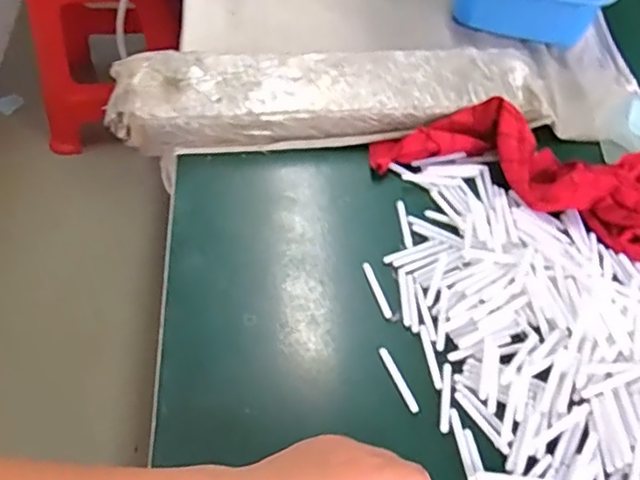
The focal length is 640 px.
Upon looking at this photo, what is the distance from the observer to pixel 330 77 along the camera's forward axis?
2.263 ft

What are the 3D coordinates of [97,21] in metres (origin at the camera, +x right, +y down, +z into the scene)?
(-0.576, -0.561, 1.705)

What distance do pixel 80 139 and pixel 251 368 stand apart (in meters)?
1.280

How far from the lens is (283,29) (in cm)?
84.6

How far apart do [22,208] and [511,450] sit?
1396 millimetres

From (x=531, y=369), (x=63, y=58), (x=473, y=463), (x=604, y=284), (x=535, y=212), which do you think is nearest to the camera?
(x=473, y=463)

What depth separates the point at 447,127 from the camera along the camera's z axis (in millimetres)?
675

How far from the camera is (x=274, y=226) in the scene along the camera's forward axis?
0.595 meters

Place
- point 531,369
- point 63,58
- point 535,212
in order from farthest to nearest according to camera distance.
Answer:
point 63,58 → point 535,212 → point 531,369

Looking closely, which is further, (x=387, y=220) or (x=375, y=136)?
(x=375, y=136)

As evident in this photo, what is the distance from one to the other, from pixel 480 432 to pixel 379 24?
1.881 ft

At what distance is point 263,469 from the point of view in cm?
36.9

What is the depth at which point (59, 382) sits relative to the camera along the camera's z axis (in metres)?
1.426

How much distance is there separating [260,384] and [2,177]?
4.482ft

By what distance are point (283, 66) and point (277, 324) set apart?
298 millimetres

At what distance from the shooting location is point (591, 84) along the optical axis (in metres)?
0.776

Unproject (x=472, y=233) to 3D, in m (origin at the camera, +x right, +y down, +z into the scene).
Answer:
(0.142, -0.006, 0.596)

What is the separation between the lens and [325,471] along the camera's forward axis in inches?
13.92

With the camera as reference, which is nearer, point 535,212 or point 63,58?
point 535,212

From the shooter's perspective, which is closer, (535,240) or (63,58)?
(535,240)

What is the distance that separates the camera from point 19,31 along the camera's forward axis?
1641 mm

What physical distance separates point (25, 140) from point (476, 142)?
4.446 ft

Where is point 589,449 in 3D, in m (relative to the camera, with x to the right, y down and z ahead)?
(0.201, 0.157, 0.462)
